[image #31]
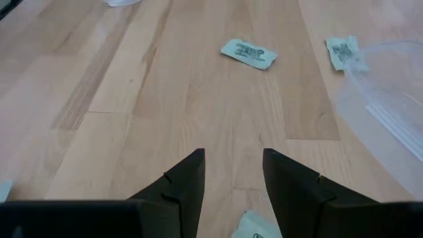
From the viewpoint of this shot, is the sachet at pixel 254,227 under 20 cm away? yes
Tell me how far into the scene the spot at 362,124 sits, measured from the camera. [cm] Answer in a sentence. I'd say 18.8 cm.
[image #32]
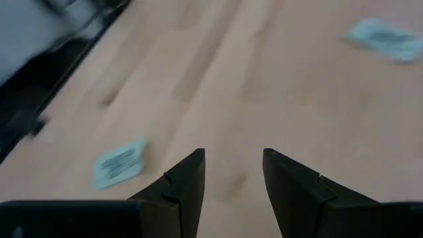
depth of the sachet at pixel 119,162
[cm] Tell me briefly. Close to 20.5 cm.
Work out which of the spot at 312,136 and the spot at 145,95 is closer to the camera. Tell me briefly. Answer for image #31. the spot at 312,136
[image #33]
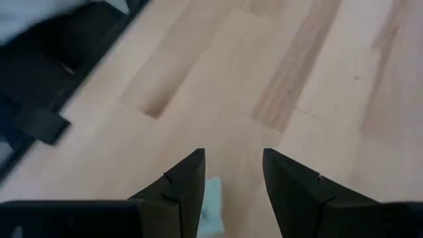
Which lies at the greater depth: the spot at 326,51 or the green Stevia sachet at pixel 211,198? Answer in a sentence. I'd go with the spot at 326,51.
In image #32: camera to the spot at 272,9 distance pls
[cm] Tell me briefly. Depth: 26.4 cm.
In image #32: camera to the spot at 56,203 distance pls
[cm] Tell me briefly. About 3.5 cm.
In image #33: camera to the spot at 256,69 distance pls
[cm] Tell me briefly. Around 18.1 cm.
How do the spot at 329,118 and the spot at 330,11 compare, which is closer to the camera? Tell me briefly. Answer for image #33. the spot at 329,118
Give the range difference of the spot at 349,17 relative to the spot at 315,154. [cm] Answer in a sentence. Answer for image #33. The spot at 349,17 is farther by 4.2 cm.
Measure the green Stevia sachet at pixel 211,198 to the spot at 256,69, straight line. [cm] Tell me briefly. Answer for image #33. Looks like 10.9 cm.
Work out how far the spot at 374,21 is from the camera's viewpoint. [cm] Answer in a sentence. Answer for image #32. Its depth is about 21.9 cm.
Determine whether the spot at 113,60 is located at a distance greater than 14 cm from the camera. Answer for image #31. yes
